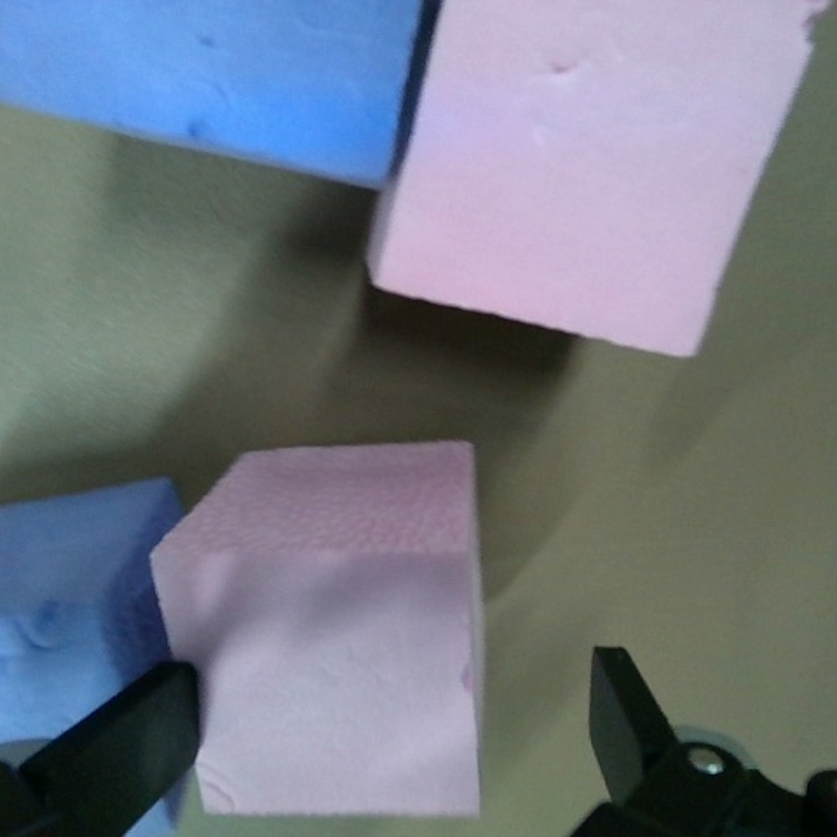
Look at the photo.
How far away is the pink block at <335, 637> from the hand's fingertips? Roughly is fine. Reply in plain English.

My estimate: 4 centimetres.

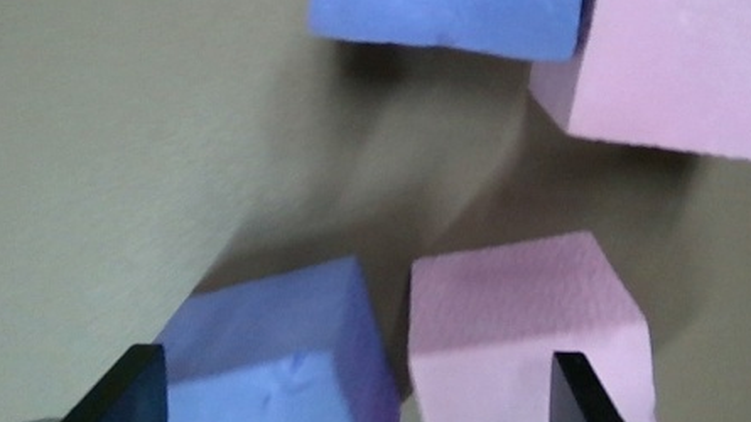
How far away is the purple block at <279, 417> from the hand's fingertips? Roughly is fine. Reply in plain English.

My estimate: 2 centimetres.

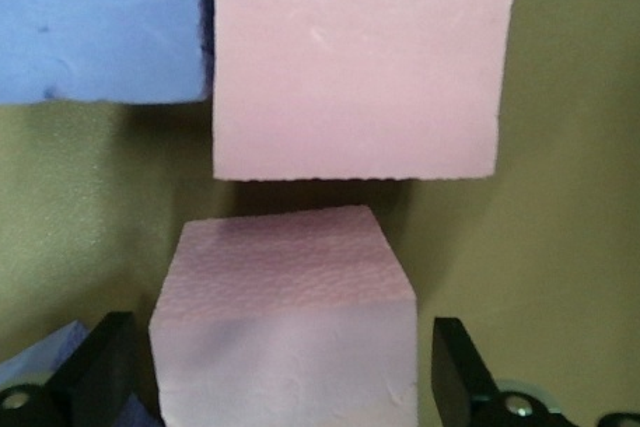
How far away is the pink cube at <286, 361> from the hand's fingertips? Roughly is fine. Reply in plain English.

My estimate: 5 centimetres.

